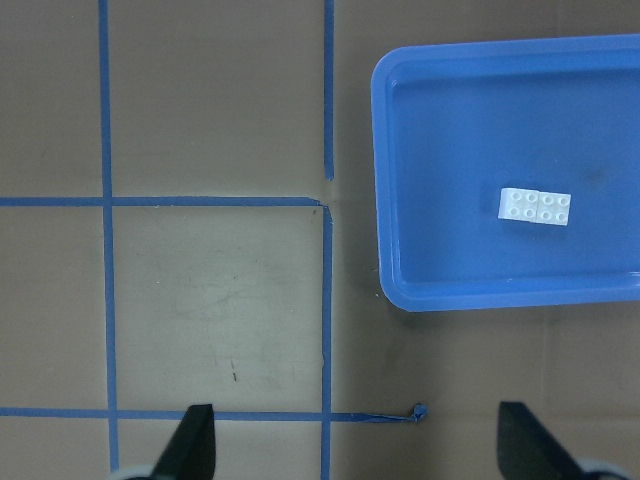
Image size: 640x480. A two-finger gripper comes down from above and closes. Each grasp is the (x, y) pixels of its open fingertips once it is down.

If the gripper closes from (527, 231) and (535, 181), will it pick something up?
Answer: Yes

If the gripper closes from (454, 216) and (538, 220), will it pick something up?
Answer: No

